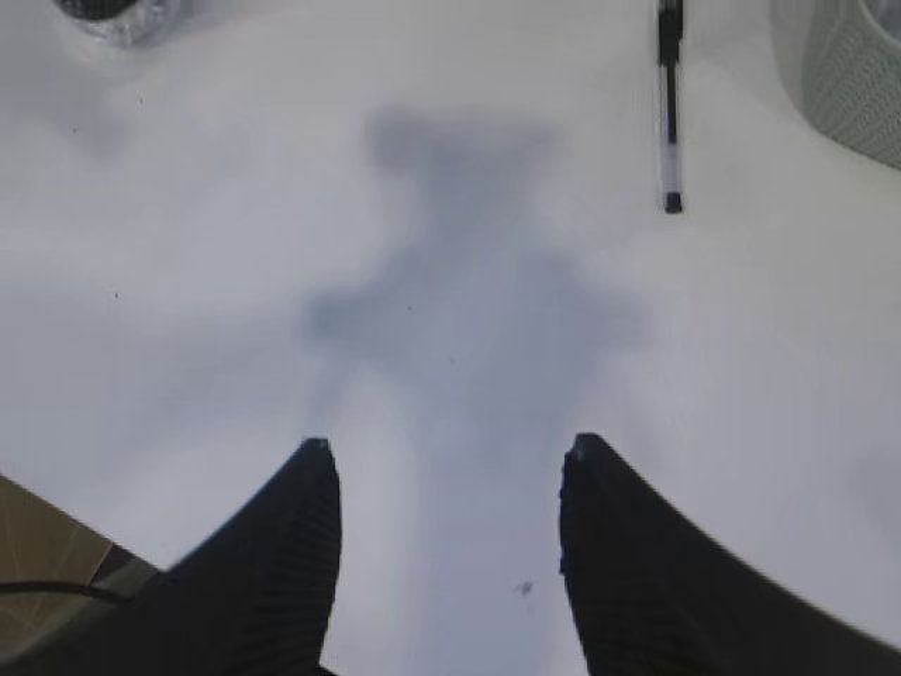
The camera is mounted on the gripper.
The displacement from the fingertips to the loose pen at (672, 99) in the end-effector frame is 13 centimeters right, 2 centimeters up and 28 centimeters forward.
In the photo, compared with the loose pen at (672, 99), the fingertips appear lower.
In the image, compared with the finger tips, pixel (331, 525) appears lower.
